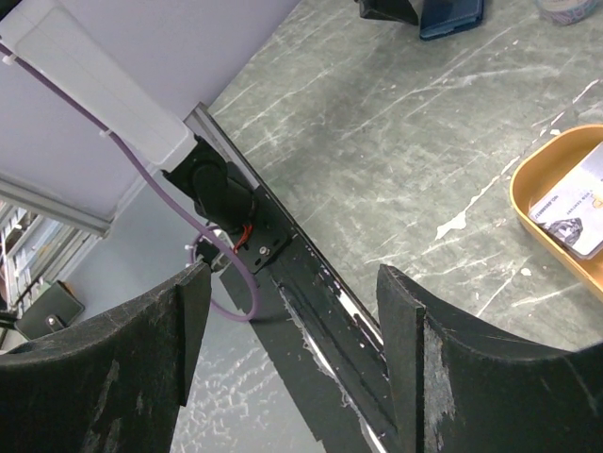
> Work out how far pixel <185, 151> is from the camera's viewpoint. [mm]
449 mm
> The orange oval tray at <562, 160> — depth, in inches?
13.9 in
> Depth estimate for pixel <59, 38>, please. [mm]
341 mm
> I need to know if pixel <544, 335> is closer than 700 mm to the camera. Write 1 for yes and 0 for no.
1
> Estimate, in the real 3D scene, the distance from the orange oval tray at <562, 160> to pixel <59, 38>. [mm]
444 mm
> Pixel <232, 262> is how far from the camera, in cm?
56.2 cm
